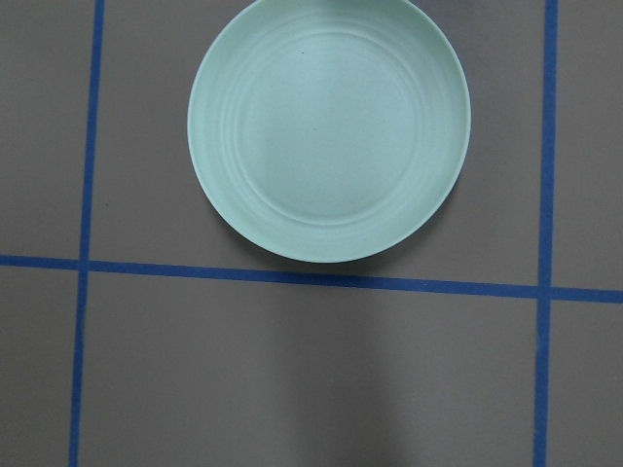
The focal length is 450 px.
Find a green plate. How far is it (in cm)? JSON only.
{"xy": [329, 126], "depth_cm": 38.7}
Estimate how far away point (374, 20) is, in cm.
37.6
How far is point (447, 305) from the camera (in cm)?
37.3
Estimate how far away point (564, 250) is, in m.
0.360
